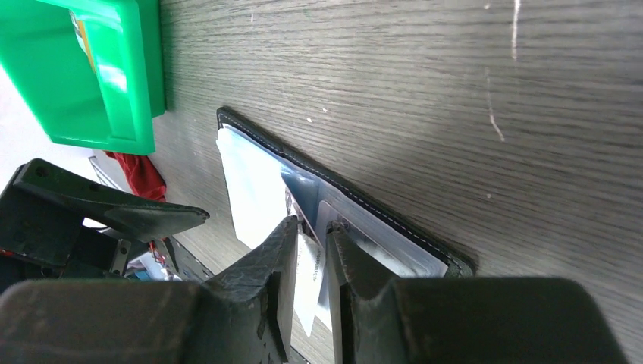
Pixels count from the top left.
> L/R offset to the green tray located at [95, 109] from the tips?
left by 16.7 centimeters
> How far must the jaws travel forward to reach the level of the green tray?
12.3 centimeters
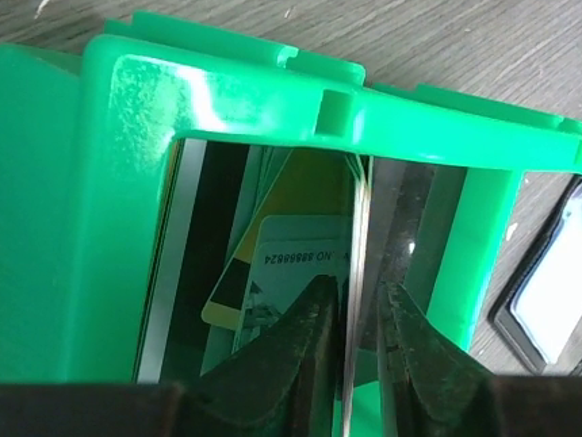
> L/R offset to the green tray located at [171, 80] from the tips?
left by 2.0 centimeters
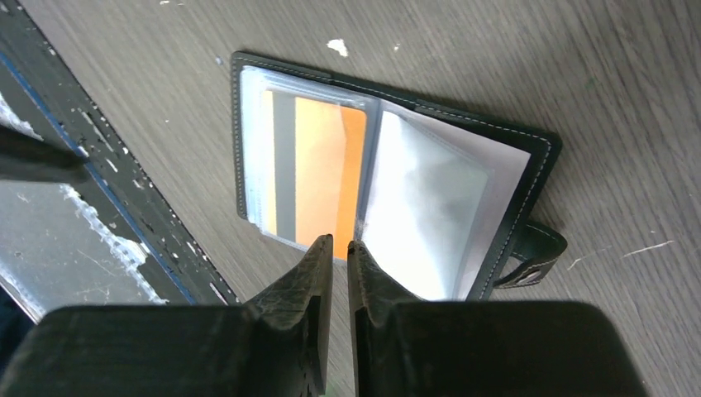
> L/R offset to the thin credit card located at [312, 178] from the tips?
left by 1.4 centimeters
